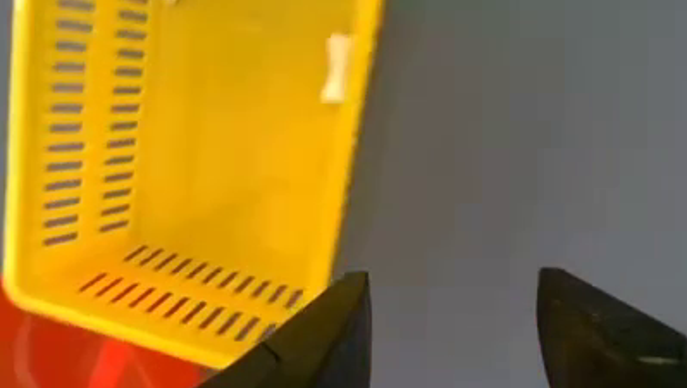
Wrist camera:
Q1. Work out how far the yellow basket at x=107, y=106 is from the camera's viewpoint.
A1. 0.221 m

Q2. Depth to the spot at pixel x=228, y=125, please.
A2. 0.231 m

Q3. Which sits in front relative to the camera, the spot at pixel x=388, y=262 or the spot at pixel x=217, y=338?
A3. The spot at pixel x=217, y=338

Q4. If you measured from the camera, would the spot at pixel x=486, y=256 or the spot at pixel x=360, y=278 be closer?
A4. The spot at pixel x=360, y=278

